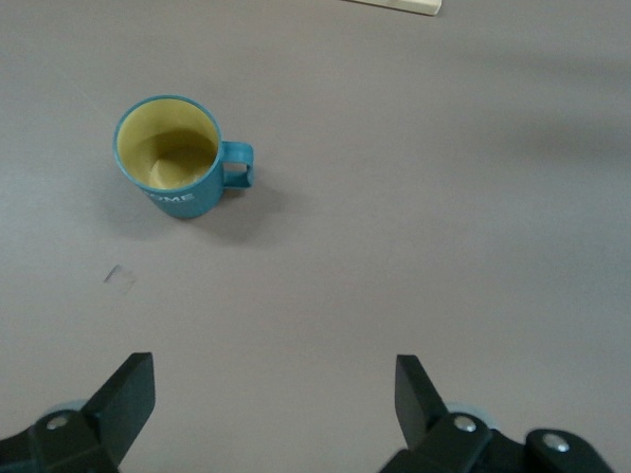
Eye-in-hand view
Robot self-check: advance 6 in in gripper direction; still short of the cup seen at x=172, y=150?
yes
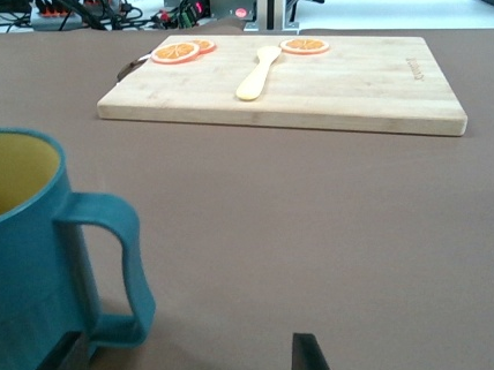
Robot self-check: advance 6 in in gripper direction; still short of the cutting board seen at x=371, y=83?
yes
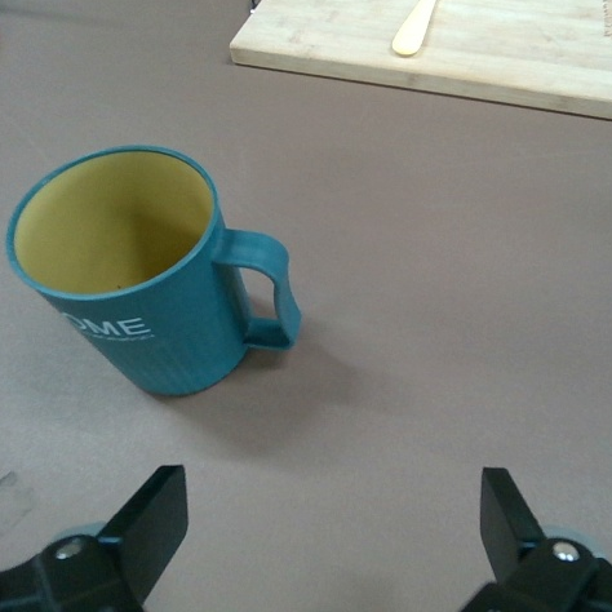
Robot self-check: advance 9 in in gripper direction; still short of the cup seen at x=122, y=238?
no
